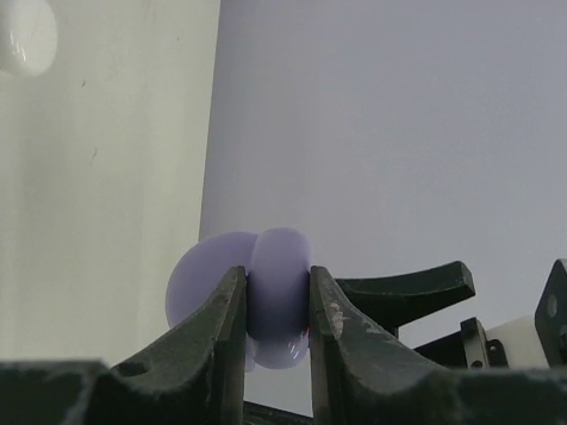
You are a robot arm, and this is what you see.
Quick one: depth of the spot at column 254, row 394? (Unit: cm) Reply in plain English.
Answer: The range from the camera to the spot at column 254, row 394 is 83.0 centimeters.
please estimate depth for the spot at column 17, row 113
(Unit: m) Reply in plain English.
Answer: The estimated depth of the spot at column 17, row 113 from the camera is 0.275 meters.
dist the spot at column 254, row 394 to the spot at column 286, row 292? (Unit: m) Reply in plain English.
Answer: Taking depth into account, the spot at column 254, row 394 and the spot at column 286, row 292 are 0.755 meters apart.
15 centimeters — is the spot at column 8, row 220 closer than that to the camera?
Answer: No.
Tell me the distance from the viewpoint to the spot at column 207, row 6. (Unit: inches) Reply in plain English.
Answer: From the viewpoint of this photo, the spot at column 207, row 6 is 25.7 inches away.
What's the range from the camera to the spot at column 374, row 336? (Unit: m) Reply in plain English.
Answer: The spot at column 374, row 336 lies at roughly 0.090 meters from the camera.
